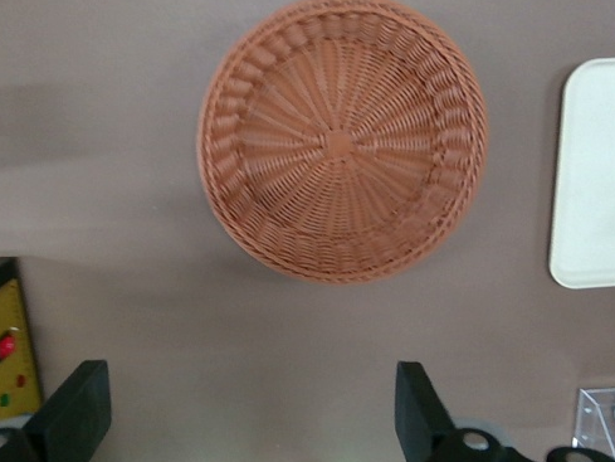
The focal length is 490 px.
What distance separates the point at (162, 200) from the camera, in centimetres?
About 55.6 centimetres.

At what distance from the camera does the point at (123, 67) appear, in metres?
About 0.511 metres.

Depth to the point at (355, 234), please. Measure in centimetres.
About 56.3 centimetres.

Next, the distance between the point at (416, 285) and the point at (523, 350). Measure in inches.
About 6.7 inches.

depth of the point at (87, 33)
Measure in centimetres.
About 50.0 centimetres.

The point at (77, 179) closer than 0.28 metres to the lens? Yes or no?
No.

